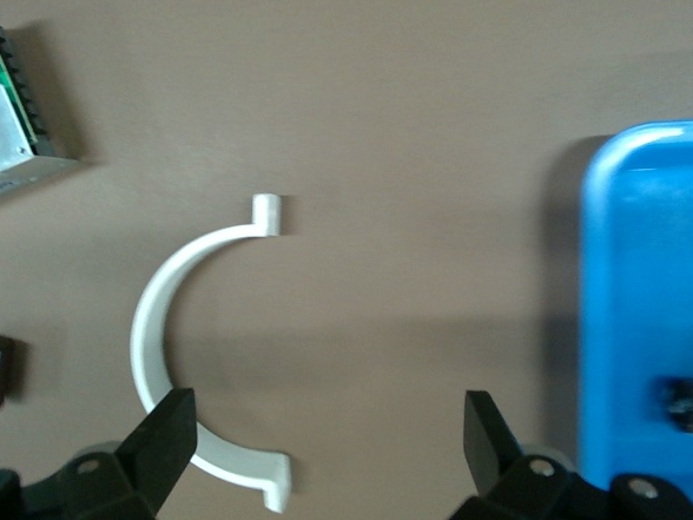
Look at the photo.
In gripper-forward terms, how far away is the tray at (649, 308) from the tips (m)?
0.11 metres
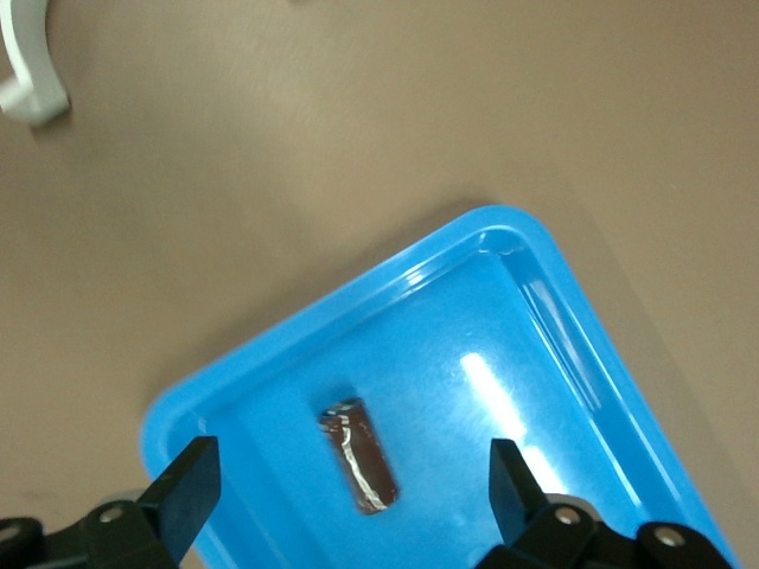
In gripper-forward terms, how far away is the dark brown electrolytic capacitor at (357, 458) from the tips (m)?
0.10 metres
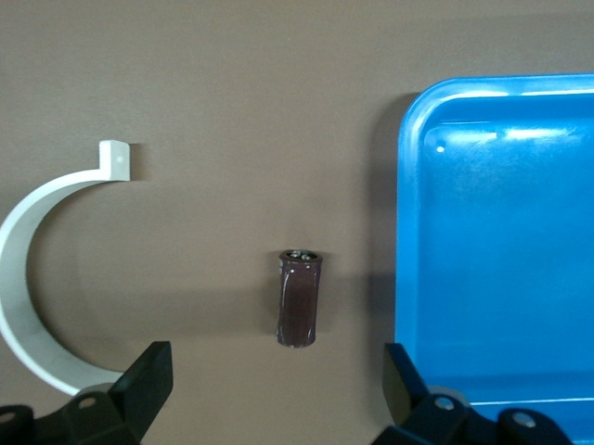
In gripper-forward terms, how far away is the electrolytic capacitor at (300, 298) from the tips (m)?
0.08 metres
